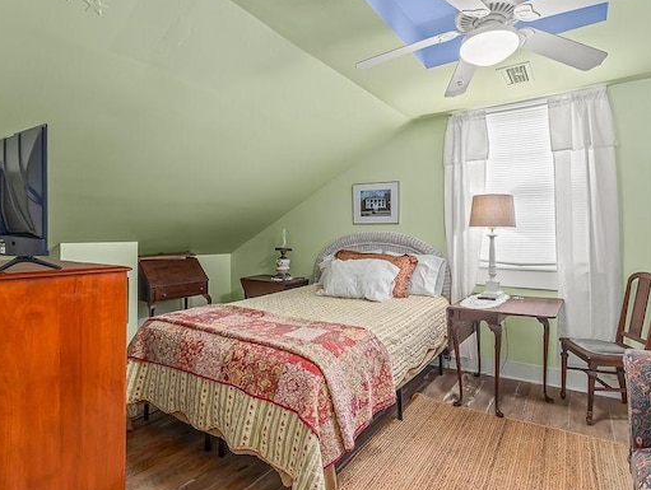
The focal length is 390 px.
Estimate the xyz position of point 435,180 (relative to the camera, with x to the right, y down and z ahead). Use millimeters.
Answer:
(1049, -622, 3665)

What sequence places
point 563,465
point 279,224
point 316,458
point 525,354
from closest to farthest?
point 316,458, point 563,465, point 525,354, point 279,224

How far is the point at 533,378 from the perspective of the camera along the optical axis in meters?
3.20

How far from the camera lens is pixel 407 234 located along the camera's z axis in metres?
3.84

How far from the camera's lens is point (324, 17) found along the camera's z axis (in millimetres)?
1979

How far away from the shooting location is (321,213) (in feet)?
14.5

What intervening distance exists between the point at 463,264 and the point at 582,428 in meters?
1.46

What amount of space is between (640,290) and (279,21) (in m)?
2.92

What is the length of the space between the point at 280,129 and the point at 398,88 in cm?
95

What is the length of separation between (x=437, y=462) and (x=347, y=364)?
31.3 inches

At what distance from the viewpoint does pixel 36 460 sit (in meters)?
1.26

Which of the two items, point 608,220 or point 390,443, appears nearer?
point 390,443

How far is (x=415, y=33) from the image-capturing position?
2.33 m

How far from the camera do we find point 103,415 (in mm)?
1433

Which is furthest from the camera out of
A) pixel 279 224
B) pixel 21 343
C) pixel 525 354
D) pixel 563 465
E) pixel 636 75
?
pixel 279 224

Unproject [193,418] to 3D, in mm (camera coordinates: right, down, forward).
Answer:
(-709, 934, 2214)

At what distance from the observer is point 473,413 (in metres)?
2.71

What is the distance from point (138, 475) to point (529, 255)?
123 inches

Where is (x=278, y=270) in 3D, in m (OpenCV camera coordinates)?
(-0.51, 0.28, 4.40)

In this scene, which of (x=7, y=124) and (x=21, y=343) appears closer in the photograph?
(x=21, y=343)

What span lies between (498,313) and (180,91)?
96.8 inches

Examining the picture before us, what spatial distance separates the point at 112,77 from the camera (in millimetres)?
2080

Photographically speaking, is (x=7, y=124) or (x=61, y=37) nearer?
(x=61, y=37)
